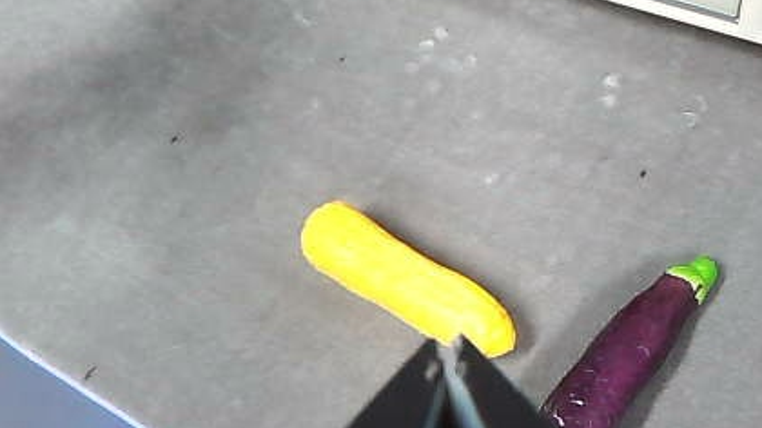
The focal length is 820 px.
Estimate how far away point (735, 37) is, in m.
0.494
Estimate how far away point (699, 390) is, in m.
0.392
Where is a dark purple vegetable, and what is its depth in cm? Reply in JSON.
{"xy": [588, 403], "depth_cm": 36.2}
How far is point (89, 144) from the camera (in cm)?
54.1
